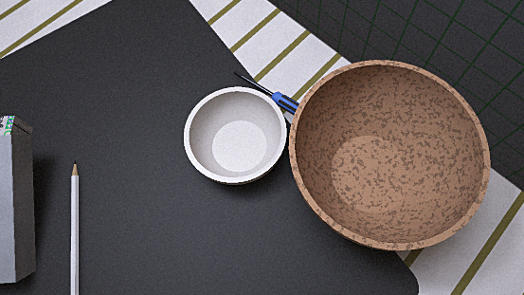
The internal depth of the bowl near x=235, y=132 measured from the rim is 0.036 metres.
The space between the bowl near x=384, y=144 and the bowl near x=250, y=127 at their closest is 0.015 metres.
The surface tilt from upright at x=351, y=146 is 89 deg.
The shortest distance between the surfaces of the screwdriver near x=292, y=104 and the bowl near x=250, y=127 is 0.018 metres.
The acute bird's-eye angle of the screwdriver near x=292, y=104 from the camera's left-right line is 35 deg.
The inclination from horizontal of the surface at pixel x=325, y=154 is 49 deg.
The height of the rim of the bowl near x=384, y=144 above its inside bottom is 0.079 metres.
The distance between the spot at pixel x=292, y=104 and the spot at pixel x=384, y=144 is 0.103 metres.
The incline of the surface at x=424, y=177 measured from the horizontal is 50 deg.
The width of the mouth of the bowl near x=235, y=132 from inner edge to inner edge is 0.087 metres.
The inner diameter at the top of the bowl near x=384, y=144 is 0.153 metres.
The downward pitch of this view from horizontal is 70 deg.
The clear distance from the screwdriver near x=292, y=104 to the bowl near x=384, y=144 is 0.027 metres.
